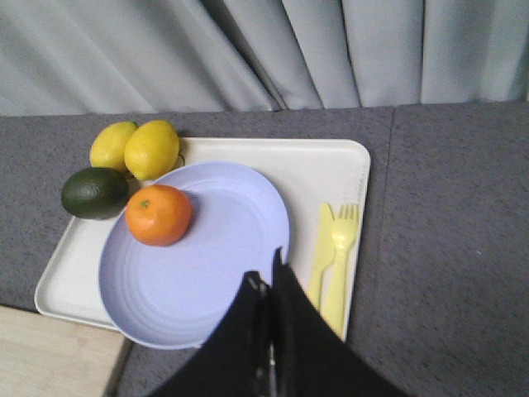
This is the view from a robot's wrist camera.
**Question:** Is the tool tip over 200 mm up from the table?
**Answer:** Yes.

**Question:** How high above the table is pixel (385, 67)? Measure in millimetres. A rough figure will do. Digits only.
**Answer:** 66

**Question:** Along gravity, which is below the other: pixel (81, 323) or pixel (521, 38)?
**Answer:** pixel (81, 323)

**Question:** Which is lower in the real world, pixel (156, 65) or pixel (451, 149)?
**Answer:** pixel (451, 149)

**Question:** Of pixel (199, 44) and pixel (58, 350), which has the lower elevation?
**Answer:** pixel (58, 350)

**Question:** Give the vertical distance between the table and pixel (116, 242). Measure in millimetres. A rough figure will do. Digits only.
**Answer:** 25

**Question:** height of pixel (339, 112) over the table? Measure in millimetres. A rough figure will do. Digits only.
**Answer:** 0

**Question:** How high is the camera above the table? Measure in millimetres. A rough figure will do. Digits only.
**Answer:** 409

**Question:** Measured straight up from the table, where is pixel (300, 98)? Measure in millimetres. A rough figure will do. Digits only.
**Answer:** 21

